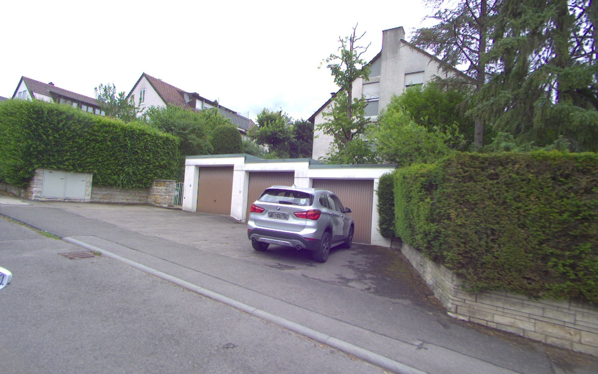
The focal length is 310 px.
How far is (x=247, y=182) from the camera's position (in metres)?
13.2

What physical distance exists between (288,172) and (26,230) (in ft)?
26.2

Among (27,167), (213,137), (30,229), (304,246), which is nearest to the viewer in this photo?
(304,246)

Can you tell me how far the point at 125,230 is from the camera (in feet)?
27.4

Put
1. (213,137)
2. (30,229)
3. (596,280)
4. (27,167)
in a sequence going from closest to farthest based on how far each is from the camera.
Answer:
(596,280) → (30,229) → (27,167) → (213,137)

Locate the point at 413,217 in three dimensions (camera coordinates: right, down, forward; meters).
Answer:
(2.26, 0.43, 6.13)

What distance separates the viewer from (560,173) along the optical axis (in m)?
3.71

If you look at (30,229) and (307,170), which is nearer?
(30,229)

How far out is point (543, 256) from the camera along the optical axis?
374 cm

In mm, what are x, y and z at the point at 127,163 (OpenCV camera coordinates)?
(-8340, -1486, 14809)

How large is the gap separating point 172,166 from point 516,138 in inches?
620

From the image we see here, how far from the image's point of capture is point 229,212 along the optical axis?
1371 centimetres

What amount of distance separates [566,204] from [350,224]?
5.76m

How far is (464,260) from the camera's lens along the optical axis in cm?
429

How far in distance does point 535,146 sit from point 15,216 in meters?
11.9

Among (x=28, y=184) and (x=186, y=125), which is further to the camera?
(x=186, y=125)

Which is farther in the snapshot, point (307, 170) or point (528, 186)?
point (307, 170)

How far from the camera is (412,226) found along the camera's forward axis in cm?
653

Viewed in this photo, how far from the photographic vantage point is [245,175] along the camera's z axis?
43.1 ft

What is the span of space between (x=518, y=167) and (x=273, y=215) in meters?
4.37

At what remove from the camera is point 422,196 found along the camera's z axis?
17.8ft

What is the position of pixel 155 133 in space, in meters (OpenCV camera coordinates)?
(-7.56, -3.12, 16.06)

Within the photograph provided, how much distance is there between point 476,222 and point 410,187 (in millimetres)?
2268
